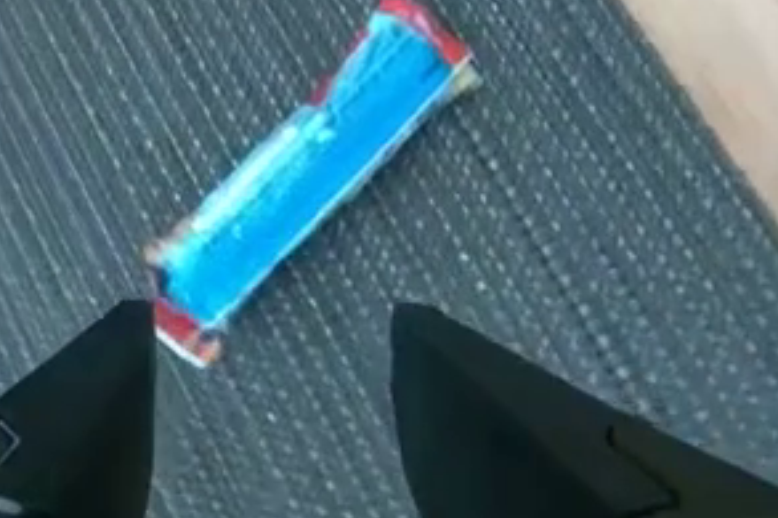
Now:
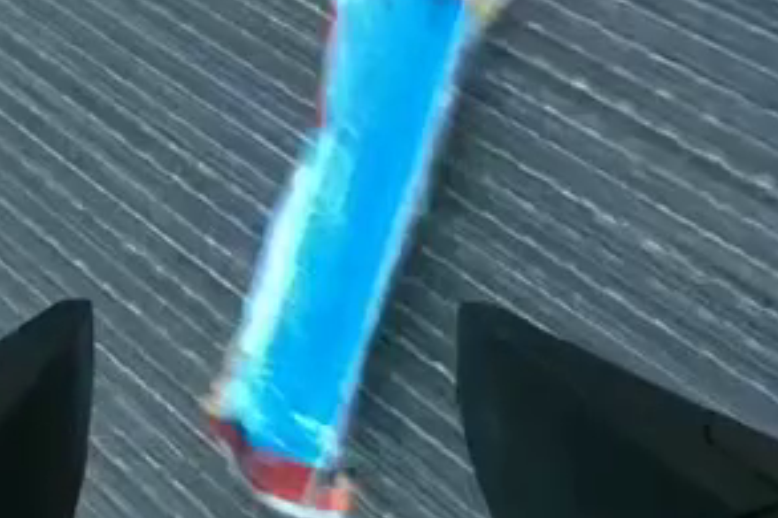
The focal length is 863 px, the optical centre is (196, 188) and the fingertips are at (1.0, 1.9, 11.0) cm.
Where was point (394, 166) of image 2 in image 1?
[352, 159]
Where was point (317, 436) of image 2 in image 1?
[215, 308]
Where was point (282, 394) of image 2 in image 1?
[206, 271]
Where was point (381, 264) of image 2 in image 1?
[311, 219]
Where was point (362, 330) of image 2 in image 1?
[276, 256]
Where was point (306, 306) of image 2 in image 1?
[253, 222]
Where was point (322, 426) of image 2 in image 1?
[222, 303]
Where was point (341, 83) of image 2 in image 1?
[343, 88]
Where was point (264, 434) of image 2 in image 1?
[180, 291]
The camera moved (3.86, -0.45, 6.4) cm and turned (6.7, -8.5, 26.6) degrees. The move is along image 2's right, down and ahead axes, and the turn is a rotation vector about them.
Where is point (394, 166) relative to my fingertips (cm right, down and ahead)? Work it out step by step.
In image 1: (352, 159)
Lens distortion: small
Without the rotation = (352, 159) rotated by (-6.7, 8.5, -26.6) degrees = (476, 158)
Disparity in x = 476 - 394 = 82 px
Pixels from centre = 476 - 196 = 280 px
Depth = (focal length * move right - pixels from centre * move ahead) / disparity = (863 * 3.86 - 280 * 6.4) / 82 = (3331.18 - 1792) / 82 = 1539.18 / 82 = 18.8 cm
Right of the camera = (x - centre x) * depth / focal length = (394 - 196) * 18.8 / 863 = 4.3 cm
Down from the camera = (y - centre y) * depth / focal length = (166 - 188) * 18.8 / 863 = -0.5 cm
Offset = (right, down, depth) - fingertips = (4.3, -0.5, 18.8) - (1.0, 1.9, 11.0) = (3.3, -2.4, 7.8) cm
Would the fingertips close on that exact spot? no
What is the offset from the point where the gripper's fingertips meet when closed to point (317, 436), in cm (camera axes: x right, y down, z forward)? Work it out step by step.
In image 1: (215, 308)
Lens distortion: small
Without the rotation = (215, 308) rotated by (-6.7, 8.5, -26.6) degrees = (420, 361)
Disparity in x = 420 - 317 = 103 px
Pixels from centre = 420 - 196 = 224 px
Depth = (focal length * move right - pixels from centre * move ahead) / disparity = (863 * 3.86 - 224 * 6.4) / 103 = (3331.18 - 1433.6) / 103 = 1897.58 / 103 = 18.4 cm
Right of the camera = (x - centre x) * depth / focal length = (317 - 196) * 18.4 / 863 = 2.6 cm
Down from the camera = (y - centre y) * depth / focal length = (436 - 188) * 18.4 / 863 = 5.3 cm
Offset = (right, down, depth) - fingertips = (2.6, 5.3, 18.4) - (1.0, 1.9, 11.0) = (1.6, 3.4, 7.4) cm
Would the fingertips close on that exact spot? no
